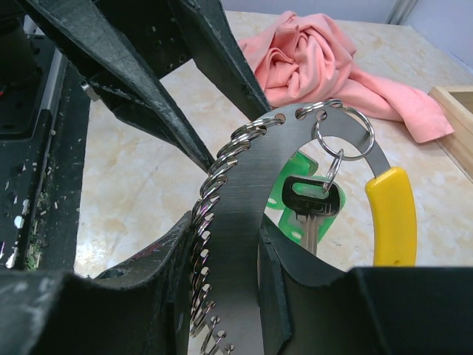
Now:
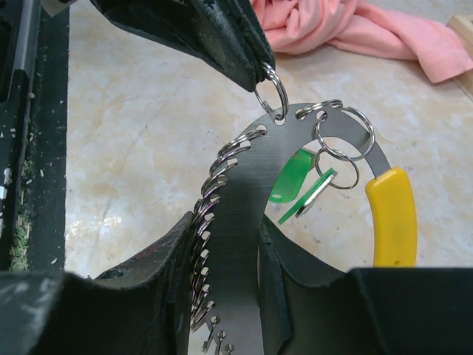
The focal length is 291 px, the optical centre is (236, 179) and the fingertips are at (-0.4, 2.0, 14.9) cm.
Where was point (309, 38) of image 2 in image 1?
[307, 97]
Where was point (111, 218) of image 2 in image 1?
[119, 252]
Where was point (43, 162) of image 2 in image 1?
[58, 195]
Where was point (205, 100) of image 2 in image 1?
[211, 147]
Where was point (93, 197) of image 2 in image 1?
[103, 231]
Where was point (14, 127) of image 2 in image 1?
[36, 161]
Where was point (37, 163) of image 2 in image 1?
[52, 196]
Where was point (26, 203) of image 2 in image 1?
[39, 233]
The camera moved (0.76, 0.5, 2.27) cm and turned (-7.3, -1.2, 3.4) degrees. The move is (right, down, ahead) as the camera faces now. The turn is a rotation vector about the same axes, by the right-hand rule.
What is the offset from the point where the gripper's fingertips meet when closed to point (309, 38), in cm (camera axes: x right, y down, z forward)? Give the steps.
Same point in image 1: (307, 97)
Lens distortion: small, but the point shifts too little to triangulate reliably
Depth by eye: about 32.3 cm
Right of the camera: about 8.2 cm
Down from the camera: about -15.9 cm
Offset = (right, down, depth) - fingertips = (8.2, -15.9, 32.3) - (-0.4, 2.0, 14.9) = (8.6, -17.9, 17.4) cm
If I closed now, would that point be between the fingertips? no
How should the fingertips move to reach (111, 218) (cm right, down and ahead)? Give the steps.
Same point in image 1: (119, 252)
Lens distortion: small
Without the rotation = (119, 252) rotated by (7.3, 1.2, -3.4) degrees = (132, 220)
Shift in x = 132 - 111 = 21 px
Pixels from centre = 132 - 236 = -104 px
Depth = (focal length * move right - pixels from centre * move ahead) / shift = (291 * 0.76 - (-104) * 2.27) / 21 = (221.16 - (-236.08)) / 21 = 457.24 / 21 = 21.8 cm
Right of the camera = (x - centre x) * depth / focal length = (111 - 236) * 21.8 / 291 = -9.4 cm
Down from the camera = (y - centre y) * depth / focal length = (218 - 179) * 21.8 / 291 = 2.9 cm
Offset = (right, down, depth) - fingertips = (-9.4, 2.9, 21.8) - (-0.4, 2.0, 14.9) = (-9.0, 0.9, 6.9) cm
If I closed now, would that point be between the fingertips? no
